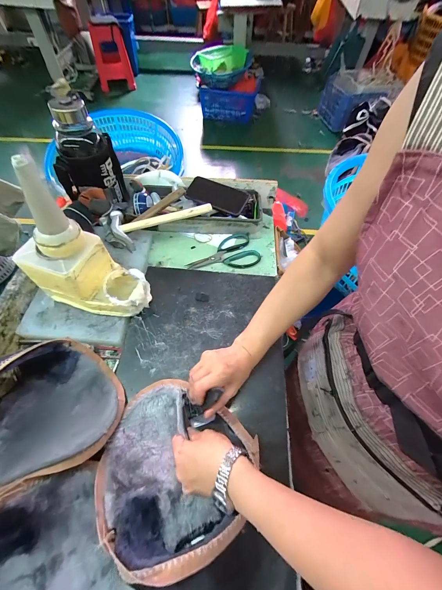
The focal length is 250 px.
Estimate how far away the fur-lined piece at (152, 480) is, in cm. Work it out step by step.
Opposite edges: (168, 379), (168, 586)
Real size across the view: about 27.7 cm
Apparent size = 586 - 379 = 207 px
Depth = focal length * real size / apparent size = 250 * 27.7 / 207 = 33.5 cm
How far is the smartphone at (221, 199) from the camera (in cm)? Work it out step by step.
Opposite edges: (188, 187), (245, 206)
Real size across the view: about 16.0 cm
Apparent size = sqrt((245 - 188)^2 + (206 - 187)^2) = 60 px
Depth = focal length * real size / apparent size = 250 * 16.0 / 60 = 66.7 cm
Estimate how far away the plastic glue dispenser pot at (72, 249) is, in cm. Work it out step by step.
Opposite edges: (11, 158), (150, 301)
Real size across the view: about 34.2 cm
Apparent size = sqrt((150 - 11)^2 + (301 - 158)^2) = 199 px
Depth = focal length * real size / apparent size = 250 * 34.2 / 199 = 43.0 cm
